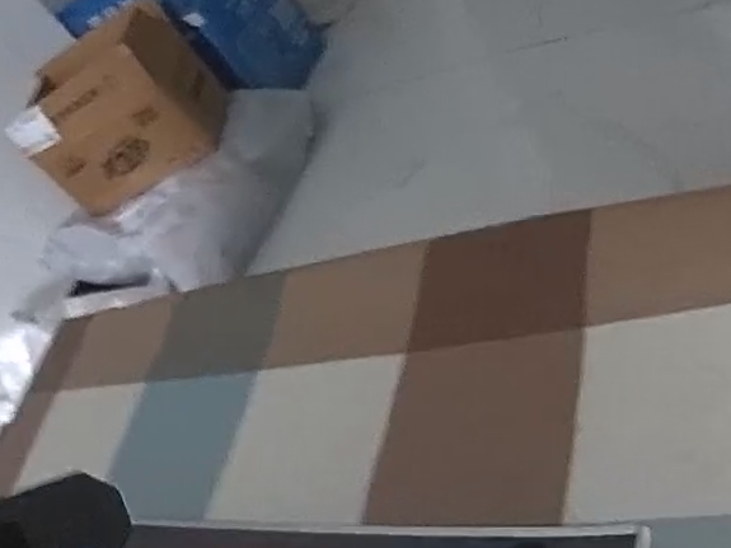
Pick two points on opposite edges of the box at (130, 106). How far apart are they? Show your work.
Real span ≈ 29.0 cm
Opposite edges: (46, 171), (196, 57)
Span in pixels = √((196 - 46)² + (171 - 57)²) = 188 px
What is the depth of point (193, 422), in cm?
30.2
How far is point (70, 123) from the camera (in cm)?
109.9
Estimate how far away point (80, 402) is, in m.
0.356
